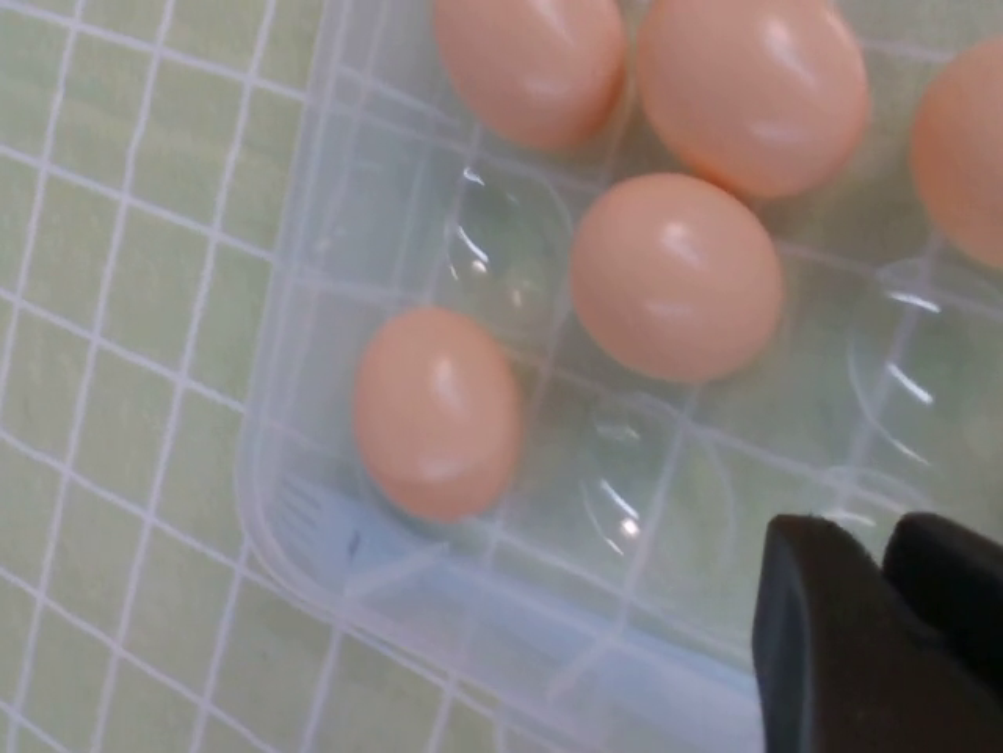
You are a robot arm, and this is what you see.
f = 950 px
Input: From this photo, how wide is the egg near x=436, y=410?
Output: around 41 mm
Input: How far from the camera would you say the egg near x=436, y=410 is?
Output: around 220 mm
